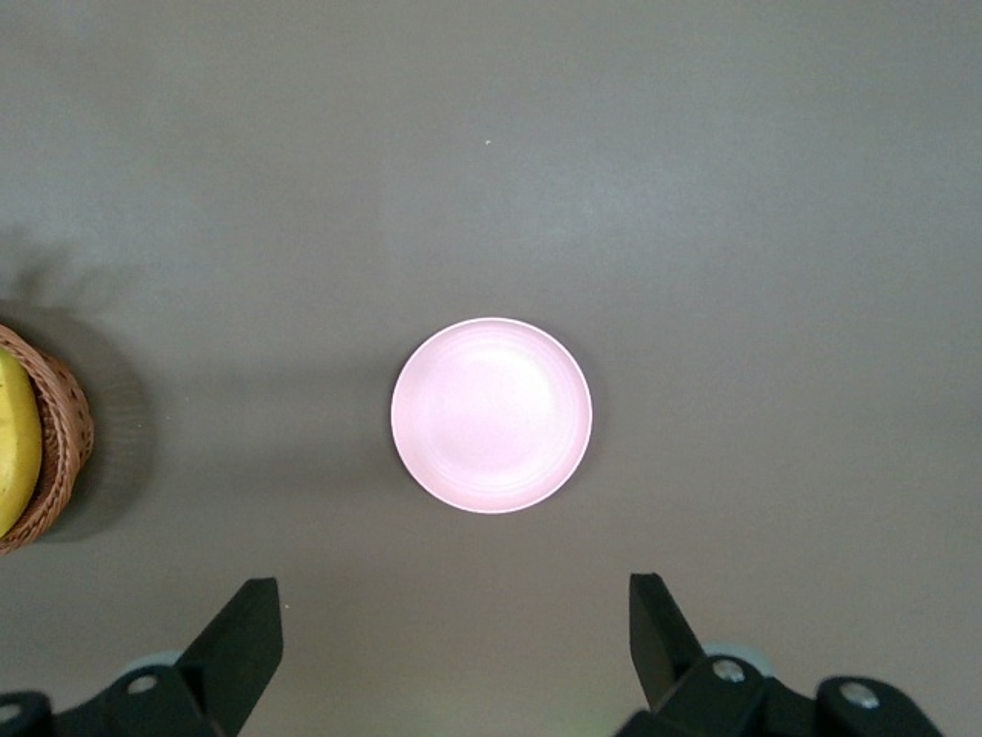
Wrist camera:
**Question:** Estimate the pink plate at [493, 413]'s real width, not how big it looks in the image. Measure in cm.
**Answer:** 19.7 cm.

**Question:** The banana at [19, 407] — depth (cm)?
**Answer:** 55.4 cm.

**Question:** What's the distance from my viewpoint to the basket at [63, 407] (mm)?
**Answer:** 536 mm.

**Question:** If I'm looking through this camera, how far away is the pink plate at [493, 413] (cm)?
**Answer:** 59.8 cm.

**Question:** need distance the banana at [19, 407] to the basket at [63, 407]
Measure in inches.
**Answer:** 2.3 in.

